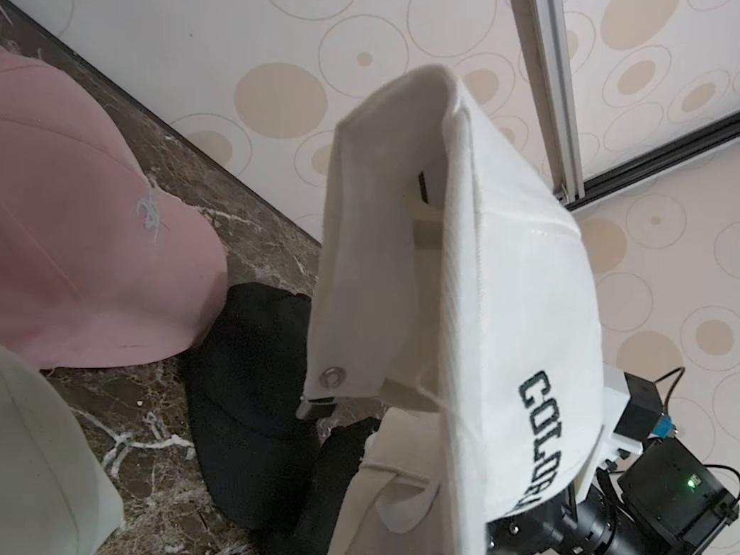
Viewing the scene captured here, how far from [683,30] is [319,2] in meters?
0.476

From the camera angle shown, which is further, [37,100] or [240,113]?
[240,113]

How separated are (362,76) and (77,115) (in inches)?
13.89

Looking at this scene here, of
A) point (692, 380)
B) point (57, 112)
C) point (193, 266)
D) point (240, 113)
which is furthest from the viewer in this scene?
point (692, 380)

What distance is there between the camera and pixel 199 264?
1.466 ft

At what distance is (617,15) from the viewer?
1.834 ft

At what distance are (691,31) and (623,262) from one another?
0.352 meters

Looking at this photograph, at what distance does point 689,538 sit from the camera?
303 millimetres

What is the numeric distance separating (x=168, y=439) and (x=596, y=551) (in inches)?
13.34

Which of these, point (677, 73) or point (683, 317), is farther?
point (683, 317)

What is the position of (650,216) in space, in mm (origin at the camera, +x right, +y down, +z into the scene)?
(509, -105, 787)

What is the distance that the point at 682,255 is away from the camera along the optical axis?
0.741m

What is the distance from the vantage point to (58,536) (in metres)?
0.215

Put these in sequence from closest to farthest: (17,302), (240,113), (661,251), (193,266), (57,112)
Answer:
(17,302), (57,112), (193,266), (240,113), (661,251)

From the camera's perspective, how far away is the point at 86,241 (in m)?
0.312

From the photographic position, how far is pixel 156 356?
0.418 meters

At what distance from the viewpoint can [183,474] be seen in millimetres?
399

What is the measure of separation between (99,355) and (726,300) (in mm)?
829

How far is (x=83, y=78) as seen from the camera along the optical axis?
488 millimetres

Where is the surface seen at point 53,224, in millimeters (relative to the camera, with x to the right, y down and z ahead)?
(-163, -25, 299)

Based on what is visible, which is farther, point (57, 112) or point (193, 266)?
point (193, 266)

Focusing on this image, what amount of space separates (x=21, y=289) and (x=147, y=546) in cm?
17.7

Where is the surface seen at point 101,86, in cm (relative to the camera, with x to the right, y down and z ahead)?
(-23.5, -16.1, 50.6)
